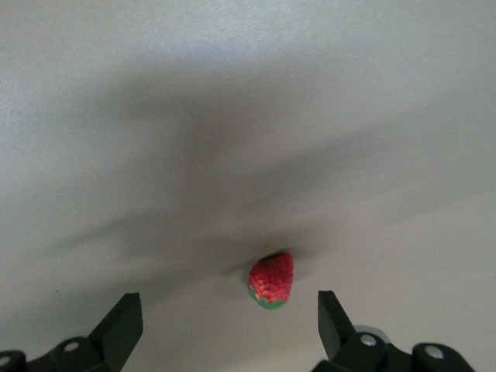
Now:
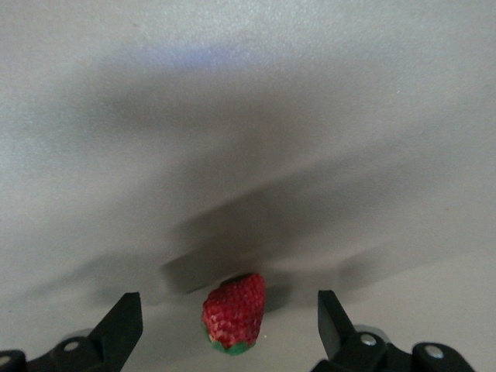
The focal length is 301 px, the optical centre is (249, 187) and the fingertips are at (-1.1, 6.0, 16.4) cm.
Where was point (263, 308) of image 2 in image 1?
[294, 275]
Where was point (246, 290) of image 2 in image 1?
[282, 263]
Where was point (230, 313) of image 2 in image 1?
[273, 278]
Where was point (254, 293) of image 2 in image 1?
[287, 265]
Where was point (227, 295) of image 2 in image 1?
[269, 266]
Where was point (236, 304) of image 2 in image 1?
[276, 272]
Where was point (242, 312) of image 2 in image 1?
[281, 278]
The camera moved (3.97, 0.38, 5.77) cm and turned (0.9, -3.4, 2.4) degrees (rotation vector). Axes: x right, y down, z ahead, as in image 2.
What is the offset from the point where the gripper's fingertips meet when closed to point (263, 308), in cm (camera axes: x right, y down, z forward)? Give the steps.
Match in image 1: (294, 275)
Lens distortion: small
With the camera's turn undone = (294, 275) rotated by (-0.9, 3.4, -2.4) degrees = (317, 279)
Disparity in x = 317 - 263 = 54 px
Pixels from centre = 317 - 249 = 68 px
Depth = (focal length * move right - pixels from centre * move ahead) / disparity = (301 * 3.97 - 68 * 5.77) / 54 = (1194.97 - 392.36) / 54 = 802.61 / 54 = 14.9 cm
Right of the camera = (x - centre x) * depth / focal length = (263 - 249) * 14.9 / 301 = 0.7 cm
Down from the camera = (y - centre y) * depth / focal length = (308 - 187) * 14.9 / 301 = 6.0 cm
Offset = (right, down, depth) - fingertips = (0.7, 6.0, 14.9) - (-1.1, 6.0, 16.4) = (1.8, 0.0, -1.5) cm
Is that point where the fingertips would close? yes
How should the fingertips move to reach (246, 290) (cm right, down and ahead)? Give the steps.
Match in image 1: (282, 263)
Lens distortion: small
With the camera's turn undone = (282, 263) rotated by (-0.9, 3.4, -2.4) degrees = (304, 267)
Disparity in x = 304 - 246 = 58 px
Pixels from centre = 304 - 249 = 55 px
Depth = (focal length * move right - pixels from centre * move ahead) / disparity = (301 * 3.97 - 55 * 5.77) / 58 = (1194.97 - 317.35) / 58 = 877.62 / 58 = 15.1 cm
Right of the camera = (x - centre x) * depth / focal length = (246 - 249) * 15.1 / 301 = -0.2 cm
Down from the camera = (y - centre y) * depth / focal length = (290 - 187) * 15.1 / 301 = 5.2 cm
Offset = (right, down, depth) - fingertips = (-0.2, 5.2, 15.1) - (-1.1, 6.0, 16.4) = (0.9, -0.8, -1.3) cm
Is that point where the fingertips would close? yes
